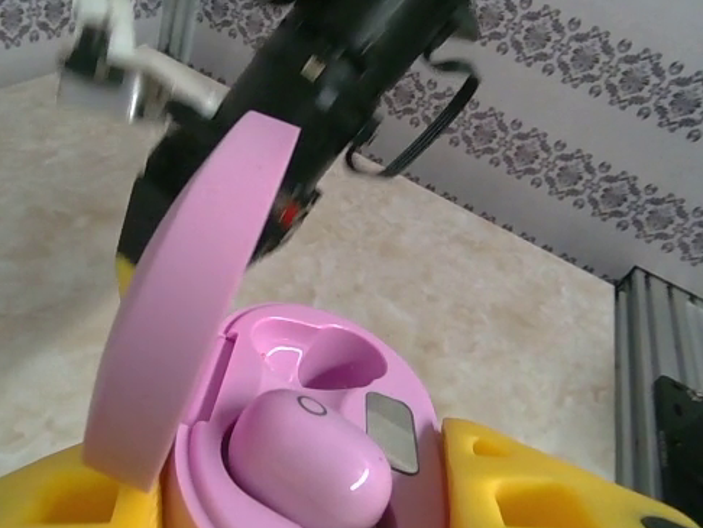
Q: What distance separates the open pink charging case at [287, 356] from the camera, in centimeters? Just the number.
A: 10.3
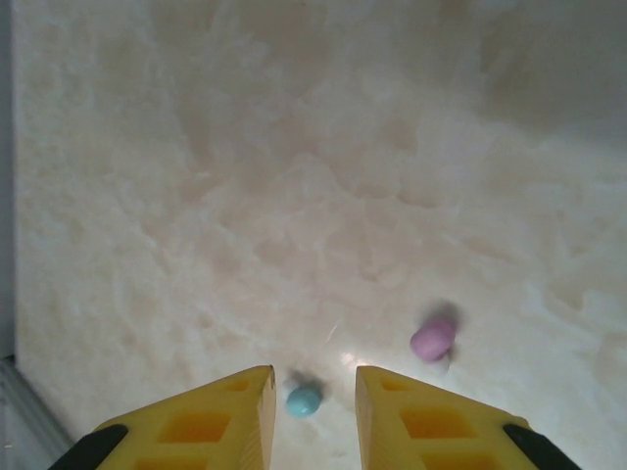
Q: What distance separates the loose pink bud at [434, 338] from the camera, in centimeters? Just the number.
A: 17.2
